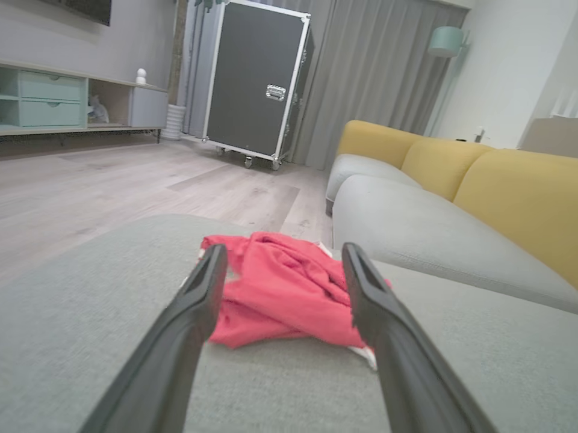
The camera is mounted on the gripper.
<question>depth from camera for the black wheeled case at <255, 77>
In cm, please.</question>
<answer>252 centimeters</answer>
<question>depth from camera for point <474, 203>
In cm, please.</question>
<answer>143 centimeters</answer>
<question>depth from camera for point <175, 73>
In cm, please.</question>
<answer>305 centimeters</answer>
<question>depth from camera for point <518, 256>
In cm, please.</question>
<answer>79 centimeters</answer>
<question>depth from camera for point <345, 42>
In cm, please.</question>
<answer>337 centimeters</answer>
